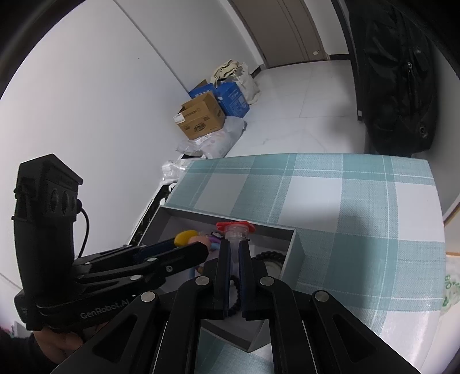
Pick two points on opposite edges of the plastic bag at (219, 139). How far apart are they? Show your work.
True size ≈ 41.1 cm
Edges: (191, 155), (245, 125)
Apparent size = √((245 − 191)² + (155 − 125)²) = 62 px
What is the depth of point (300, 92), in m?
1.179
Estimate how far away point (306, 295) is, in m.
0.069
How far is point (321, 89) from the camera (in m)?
1.083
